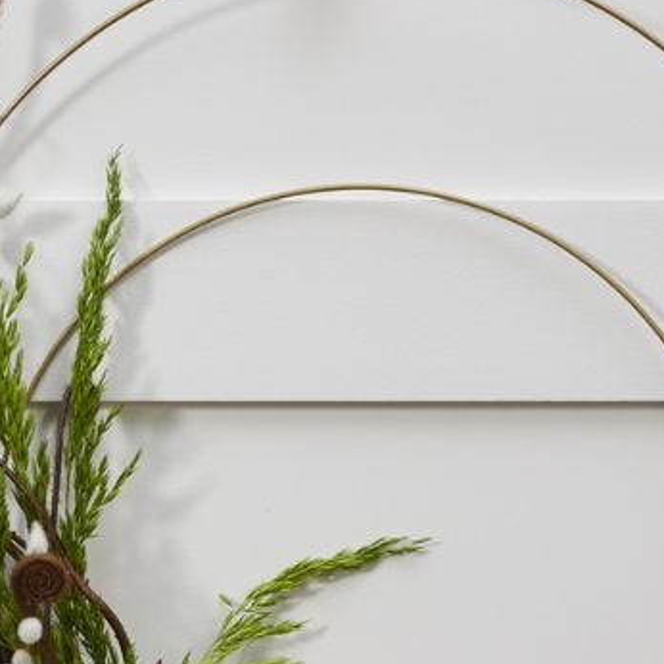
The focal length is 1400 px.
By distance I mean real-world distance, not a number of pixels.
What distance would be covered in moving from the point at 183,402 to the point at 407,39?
21cm

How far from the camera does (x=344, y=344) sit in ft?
2.23

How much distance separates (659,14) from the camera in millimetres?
695

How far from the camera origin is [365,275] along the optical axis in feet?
2.24

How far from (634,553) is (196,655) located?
0.72ft

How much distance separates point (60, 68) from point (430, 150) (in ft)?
0.60

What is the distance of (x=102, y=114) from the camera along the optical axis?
0.70 meters

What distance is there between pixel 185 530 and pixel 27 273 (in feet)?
0.48

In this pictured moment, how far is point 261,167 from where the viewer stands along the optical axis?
2.27ft

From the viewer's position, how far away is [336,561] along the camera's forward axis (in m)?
0.66

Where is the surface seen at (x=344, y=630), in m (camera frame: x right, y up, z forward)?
(0.01, -0.15, 0.67)

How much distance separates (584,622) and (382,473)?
123 mm

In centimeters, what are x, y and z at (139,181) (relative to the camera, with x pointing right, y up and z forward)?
(-9, 7, 69)

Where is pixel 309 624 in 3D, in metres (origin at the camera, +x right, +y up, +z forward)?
(-0.01, -0.14, 0.67)

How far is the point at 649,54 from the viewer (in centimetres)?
69

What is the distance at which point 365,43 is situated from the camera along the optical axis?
0.70 meters

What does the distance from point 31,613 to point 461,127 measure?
31cm

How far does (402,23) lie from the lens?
696 mm
